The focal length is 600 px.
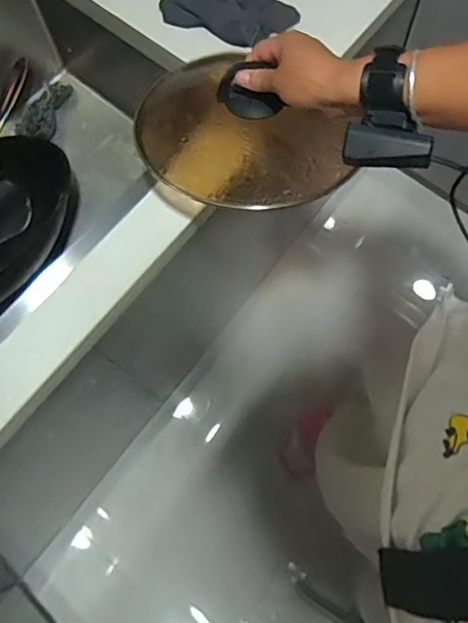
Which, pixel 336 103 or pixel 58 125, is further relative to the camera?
pixel 58 125

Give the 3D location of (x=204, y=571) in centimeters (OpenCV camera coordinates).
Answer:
(-5.8, 49.4, 140.2)

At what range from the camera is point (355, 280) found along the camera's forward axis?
4.894ft

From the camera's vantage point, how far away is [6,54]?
2.856 ft

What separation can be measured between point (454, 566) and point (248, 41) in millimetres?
584

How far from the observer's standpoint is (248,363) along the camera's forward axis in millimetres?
1504

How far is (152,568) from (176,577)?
0.171 ft

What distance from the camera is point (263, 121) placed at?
0.568 meters

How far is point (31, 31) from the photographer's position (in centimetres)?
86.2

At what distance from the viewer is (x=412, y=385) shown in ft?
1.538

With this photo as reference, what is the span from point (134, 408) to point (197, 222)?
2.766 ft

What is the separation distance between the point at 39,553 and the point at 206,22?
108.5 centimetres

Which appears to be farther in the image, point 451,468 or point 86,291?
point 86,291

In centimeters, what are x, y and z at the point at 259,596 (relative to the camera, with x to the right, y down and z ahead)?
(5.4, 53.9, 140.5)

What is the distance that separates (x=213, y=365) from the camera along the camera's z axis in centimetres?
149.4

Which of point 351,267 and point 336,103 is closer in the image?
point 336,103

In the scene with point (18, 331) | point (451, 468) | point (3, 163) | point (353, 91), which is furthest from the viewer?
point (3, 163)

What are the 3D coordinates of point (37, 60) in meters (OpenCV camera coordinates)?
(-0.321, -0.404, 0.898)

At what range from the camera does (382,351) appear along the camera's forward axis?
1.486 metres

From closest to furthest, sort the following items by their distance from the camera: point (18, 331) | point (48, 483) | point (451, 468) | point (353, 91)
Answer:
1. point (451, 468)
2. point (353, 91)
3. point (18, 331)
4. point (48, 483)

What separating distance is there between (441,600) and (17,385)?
431 millimetres

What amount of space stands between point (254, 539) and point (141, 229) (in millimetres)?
947

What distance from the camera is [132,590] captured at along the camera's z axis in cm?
136.9
